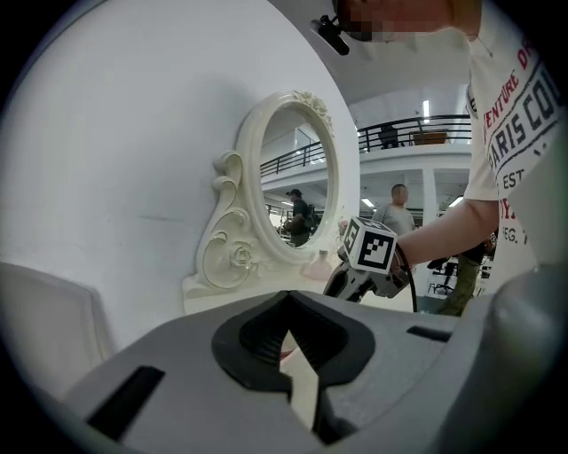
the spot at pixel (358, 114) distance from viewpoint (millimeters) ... 3301
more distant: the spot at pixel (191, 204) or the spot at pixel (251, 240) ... spot at pixel (251, 240)
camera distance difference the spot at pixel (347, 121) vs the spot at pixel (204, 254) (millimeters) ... 646
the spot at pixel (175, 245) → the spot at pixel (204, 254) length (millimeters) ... 74
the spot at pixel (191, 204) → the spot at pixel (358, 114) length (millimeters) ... 5380
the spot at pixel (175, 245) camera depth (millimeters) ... 239
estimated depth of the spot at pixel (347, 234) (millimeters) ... 241
